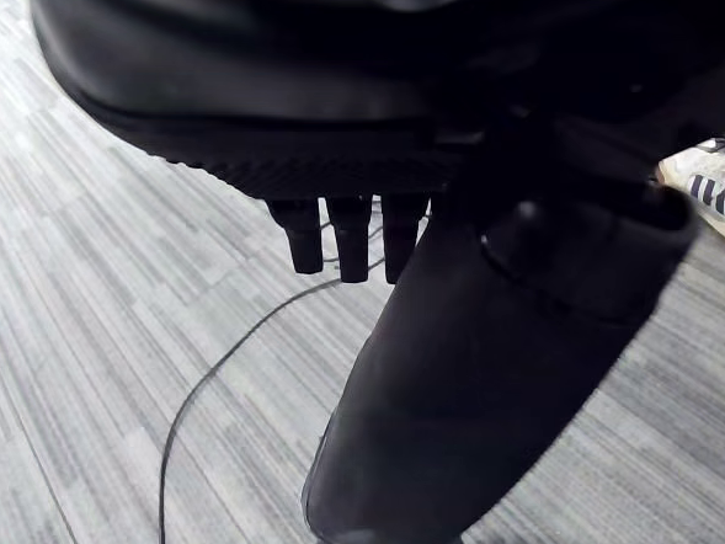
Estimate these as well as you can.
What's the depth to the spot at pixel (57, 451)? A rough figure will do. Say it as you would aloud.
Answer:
sixty-seven centimetres
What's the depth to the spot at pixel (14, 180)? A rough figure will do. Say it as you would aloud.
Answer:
one hundred twelve centimetres
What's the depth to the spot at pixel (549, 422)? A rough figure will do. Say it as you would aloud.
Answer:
six centimetres
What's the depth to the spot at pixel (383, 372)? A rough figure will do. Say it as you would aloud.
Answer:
eight centimetres
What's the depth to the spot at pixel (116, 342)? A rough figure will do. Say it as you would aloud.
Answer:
seventy-eight centimetres
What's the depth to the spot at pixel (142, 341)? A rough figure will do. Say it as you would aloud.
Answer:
seventy-seven centimetres
